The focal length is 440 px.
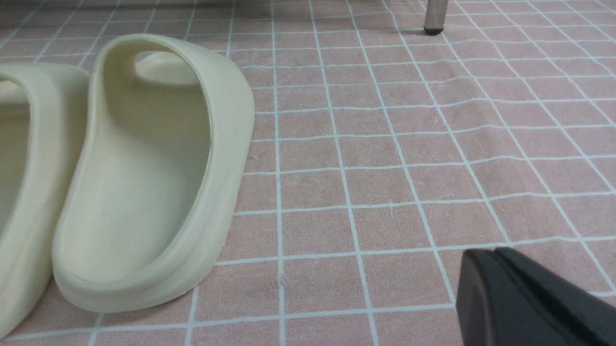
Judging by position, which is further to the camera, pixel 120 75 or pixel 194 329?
pixel 120 75

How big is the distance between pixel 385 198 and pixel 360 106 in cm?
11.6

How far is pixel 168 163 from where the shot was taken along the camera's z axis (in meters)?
0.313

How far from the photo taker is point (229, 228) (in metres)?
0.294

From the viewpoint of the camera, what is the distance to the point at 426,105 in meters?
0.398

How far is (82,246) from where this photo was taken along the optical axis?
0.826ft

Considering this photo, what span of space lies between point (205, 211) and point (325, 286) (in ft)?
0.277

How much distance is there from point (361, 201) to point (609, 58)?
1.125 ft

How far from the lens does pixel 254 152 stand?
1.155ft

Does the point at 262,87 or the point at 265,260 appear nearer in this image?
the point at 265,260

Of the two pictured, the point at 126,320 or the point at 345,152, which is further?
the point at 345,152

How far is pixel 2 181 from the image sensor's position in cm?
29.5

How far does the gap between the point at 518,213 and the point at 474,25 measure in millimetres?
301

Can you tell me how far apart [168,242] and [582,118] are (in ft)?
1.166

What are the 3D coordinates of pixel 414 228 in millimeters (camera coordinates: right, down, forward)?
(71, 35, 292)

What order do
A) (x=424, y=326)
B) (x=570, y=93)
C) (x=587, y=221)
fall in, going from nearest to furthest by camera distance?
(x=424, y=326) → (x=587, y=221) → (x=570, y=93)

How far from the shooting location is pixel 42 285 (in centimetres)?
25.0

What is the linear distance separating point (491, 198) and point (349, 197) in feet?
0.331

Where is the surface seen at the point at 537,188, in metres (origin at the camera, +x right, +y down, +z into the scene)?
(0.167, 0.009, 0.319)

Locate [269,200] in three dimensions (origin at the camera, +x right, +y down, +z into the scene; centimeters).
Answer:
(-2.8, 1.7, 31.3)

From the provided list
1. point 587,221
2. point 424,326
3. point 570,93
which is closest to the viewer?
point 424,326

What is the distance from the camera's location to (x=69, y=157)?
0.286 metres

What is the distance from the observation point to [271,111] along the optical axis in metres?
0.394
